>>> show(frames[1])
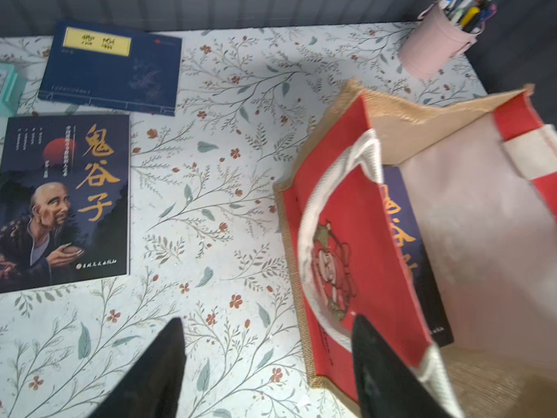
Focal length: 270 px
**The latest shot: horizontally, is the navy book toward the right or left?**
left

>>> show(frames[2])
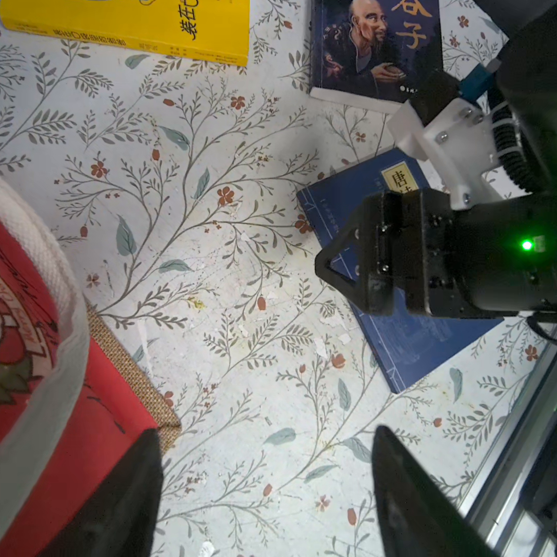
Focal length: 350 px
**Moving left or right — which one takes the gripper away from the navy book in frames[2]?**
left

